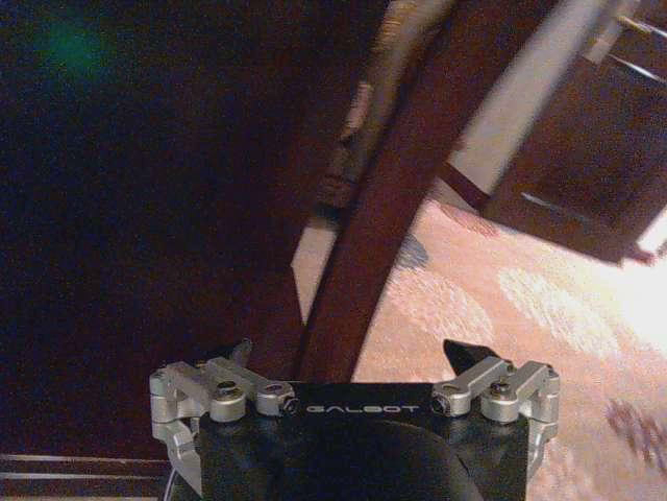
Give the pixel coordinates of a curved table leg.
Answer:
(386, 197)

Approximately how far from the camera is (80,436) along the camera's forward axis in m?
0.445
